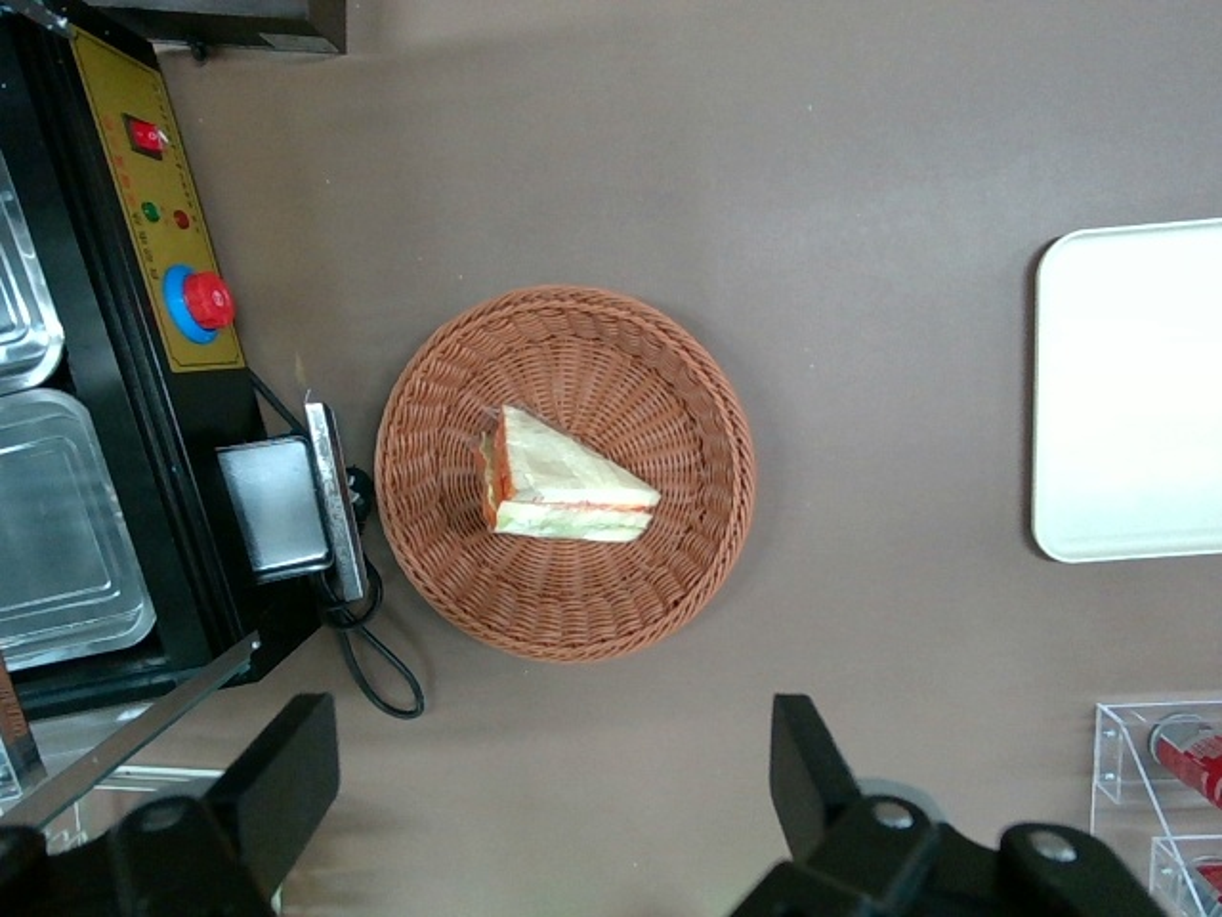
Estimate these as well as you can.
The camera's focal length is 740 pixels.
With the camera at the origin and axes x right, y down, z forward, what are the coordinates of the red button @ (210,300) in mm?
(-293, -121, 533)
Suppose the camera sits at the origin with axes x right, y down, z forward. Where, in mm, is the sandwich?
(-46, 13, 505)
